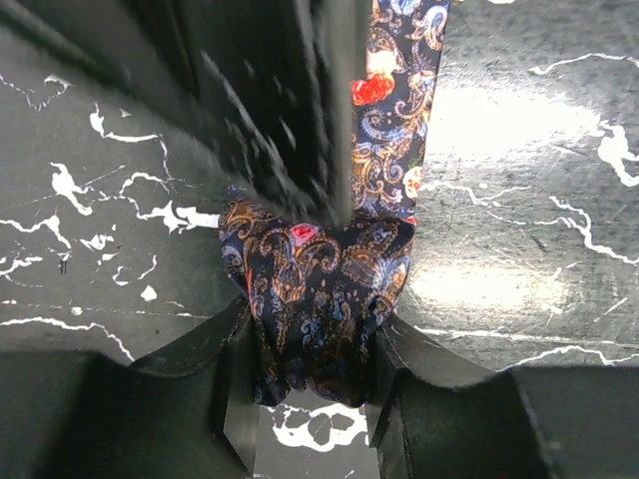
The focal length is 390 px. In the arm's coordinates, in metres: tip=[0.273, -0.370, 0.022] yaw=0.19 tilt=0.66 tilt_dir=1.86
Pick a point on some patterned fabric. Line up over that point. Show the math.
Patterned fabric: at (320, 286)
Spot straight below the gripper: (315, 293)
Error right in the image ≈ 0.006 m
Error up in the image ≈ 0.018 m
Image right, in the arm's axes = (cos(yaw), sin(yaw)) = (cos(0.19), sin(0.19)) = (0.982, 0.189)
Image up, in the arm's axes = (-sin(yaw), cos(yaw)) = (-0.189, 0.982)
Move = error right · image right + error up · image up = 0.006 · (0.982, 0.189) + 0.018 · (-0.189, 0.982) = (0.002, 0.019) m
Goal = tip + move = (0.273, -0.370) + (0.002, 0.019) = (0.275, -0.351) m
Distance to move = √(0.002² + 0.019²) = 0.019 m
Lined up already (within 0.02 m)? 0.019 < 0.02, so yes
